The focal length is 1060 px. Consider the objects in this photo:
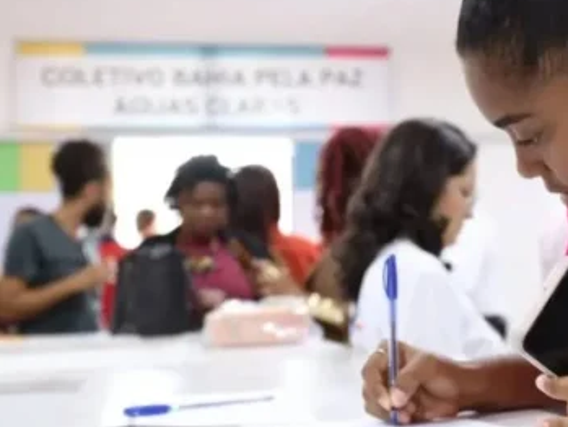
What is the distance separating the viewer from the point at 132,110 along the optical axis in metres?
5.08

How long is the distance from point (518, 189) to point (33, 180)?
239 cm

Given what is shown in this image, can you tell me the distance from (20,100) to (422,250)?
3.42m

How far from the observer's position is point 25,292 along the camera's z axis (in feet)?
9.06

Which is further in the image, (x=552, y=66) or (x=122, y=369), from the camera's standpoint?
(x=122, y=369)

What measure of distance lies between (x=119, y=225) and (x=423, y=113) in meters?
1.60

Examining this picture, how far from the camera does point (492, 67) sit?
33.5 inches

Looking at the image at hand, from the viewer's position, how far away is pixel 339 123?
5.16 m

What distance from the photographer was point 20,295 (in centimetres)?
275

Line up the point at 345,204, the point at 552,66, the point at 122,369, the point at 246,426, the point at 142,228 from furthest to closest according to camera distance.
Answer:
1. the point at 142,228
2. the point at 345,204
3. the point at 122,369
4. the point at 246,426
5. the point at 552,66

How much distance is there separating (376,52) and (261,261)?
2.83 meters

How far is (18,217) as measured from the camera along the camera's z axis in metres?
4.42

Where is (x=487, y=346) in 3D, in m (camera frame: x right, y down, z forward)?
(0.36, 0.23, 1.86)

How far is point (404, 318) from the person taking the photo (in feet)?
6.03

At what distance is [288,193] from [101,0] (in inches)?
52.3

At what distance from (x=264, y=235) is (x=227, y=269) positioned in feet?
0.52

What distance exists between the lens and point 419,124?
6.59 feet

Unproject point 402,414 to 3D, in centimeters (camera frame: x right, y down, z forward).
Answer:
(11, 19, 101)

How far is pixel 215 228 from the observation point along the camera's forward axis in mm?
2498

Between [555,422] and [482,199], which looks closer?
[555,422]

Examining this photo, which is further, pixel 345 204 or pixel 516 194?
pixel 516 194

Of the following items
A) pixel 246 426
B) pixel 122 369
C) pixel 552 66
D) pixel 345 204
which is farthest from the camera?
pixel 345 204

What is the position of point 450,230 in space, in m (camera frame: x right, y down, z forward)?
(0.32, 0.03, 2.03)
